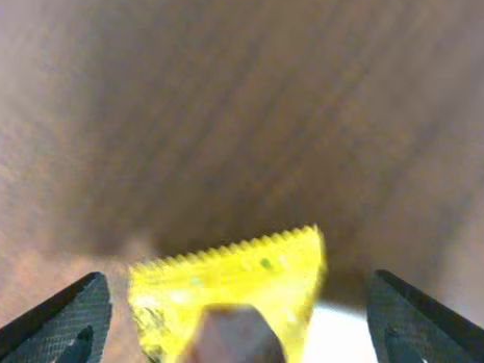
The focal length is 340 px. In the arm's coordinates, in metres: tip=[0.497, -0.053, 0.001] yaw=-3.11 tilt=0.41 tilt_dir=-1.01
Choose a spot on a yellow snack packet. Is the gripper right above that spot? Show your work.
Yellow snack packet: at (248, 264)
Going straight down, the gripper lands at: (233, 298)
Offset right in the picture ≈ 0.004 m
Offset up in the picture ≈ 0.010 m
Picture right, in the arm's axes = (cos(yaw), sin(yaw)) = (cos(-3.11), sin(-3.11)) = (-1.000, -0.032)
Picture up, in the arm's axes = (-sin(yaw), cos(yaw)) = (0.032, -1.000)
Move = offset right × picture right + offset up × picture up = 0.004 × (-1.000, -0.032) + 0.010 × (0.032, -1.000) = (-0.004, -0.010) m
Goal = tip + move = (0.497, -0.053) + (-0.004, -0.010) = (0.493, -0.063) m
Distance to move = √((-0.004)² + (-0.010)²) = 0.011 m
Lined up (within 0.02 m)? 0.011 < 0.02, so yes
